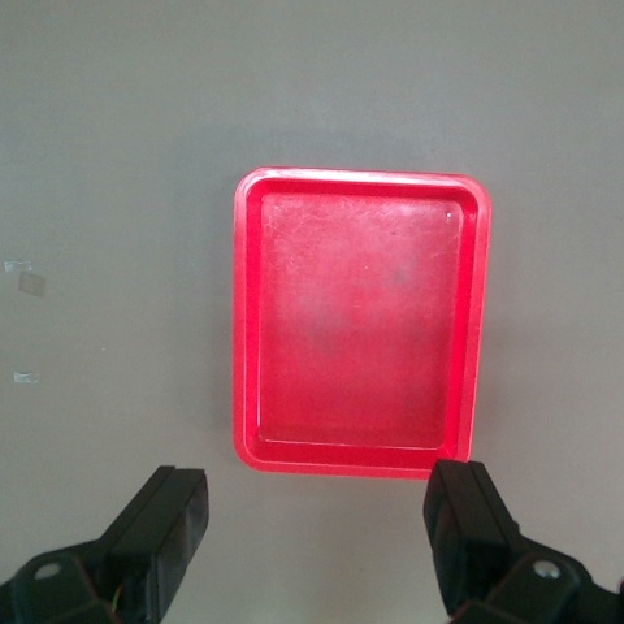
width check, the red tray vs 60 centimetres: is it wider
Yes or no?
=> No.
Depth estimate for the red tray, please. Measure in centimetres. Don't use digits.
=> Fifty-six centimetres.
